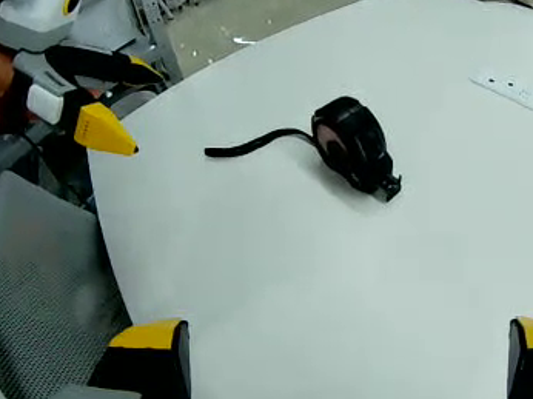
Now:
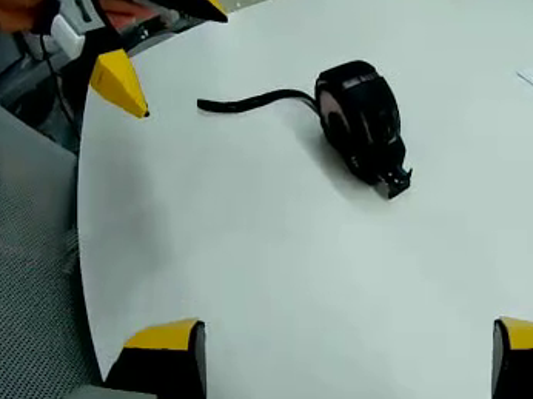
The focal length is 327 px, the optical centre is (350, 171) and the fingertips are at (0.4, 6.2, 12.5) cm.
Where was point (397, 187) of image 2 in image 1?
[392, 191]
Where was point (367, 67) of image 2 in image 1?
[352, 100]
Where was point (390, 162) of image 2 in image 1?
[382, 172]
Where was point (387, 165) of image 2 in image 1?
[380, 175]
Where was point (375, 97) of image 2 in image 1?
[363, 123]
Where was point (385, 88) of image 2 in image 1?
[369, 115]
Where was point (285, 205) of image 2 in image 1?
[304, 223]
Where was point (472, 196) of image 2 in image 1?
[452, 190]
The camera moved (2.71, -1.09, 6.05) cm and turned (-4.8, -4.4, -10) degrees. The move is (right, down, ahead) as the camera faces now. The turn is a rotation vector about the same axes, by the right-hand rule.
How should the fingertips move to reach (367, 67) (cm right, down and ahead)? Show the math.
Match in image 1: (352, 100)
Lens distortion: small
Without the rotation = (352, 100) rotated by (4.8, 4.4, 10) degrees = (392, 74)
Disparity in x = 392 − 367 = 25 px
Pixels from centre = 392 − 350 = 42 px
Depth = (focal length × move right − pixels from centre × move ahead) ÷ disparity = (327 × 2.71 − 42 × 6.05) ÷ 25 = (886.17 − 254.1) ÷ 25 = 632.07 ÷ 25 = 25.3 cm
Right of the camera ≈ 1.3 cm
Down from the camera ≈ -8.4 cm
Offset = (right, down, depth) − fingertips = (1.3, -8.4, 25.3) − (0.4, 6.2, 12.5) = (0.9, -14.6, 12.8) cm
Between the fingers? no
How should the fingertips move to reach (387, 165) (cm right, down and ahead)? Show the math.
Match in image 1: (380, 175)
Lens distortion: small
Without the rotation = (380, 175) rotated by (4.8, 4.4, 10) degrees = (407, 155)
Disparity in x = 407 − 387 = 20 px
Pixels from centre = 407 − 350 = 57 px
Depth = (focal length × move right − pixels from centre × move ahead) ÷ disparity = (327 × 2.71 − 57 × 6.05) ÷ 20 = (886.17 − 344.85) ÷ 20 = 541.32 ÷ 20 = 27.1 cm
Right of the camera = (x − centre x) × depth ÷ focal length = (387 − 350) × 27.1 ÷ 327 = 3.1 cm
Down from the camera = (y − centre y) × depth ÷ focal length = (165 − 171) × 27.1 ÷ 327 = -0.5 cm
Offset = (right, down, depth) − fingertips = (3.1, -0.5, 27.1) − (0.4, 6.2, 12.5) = (2.7, -6.7, 14.6) cm
Between the fingers? no
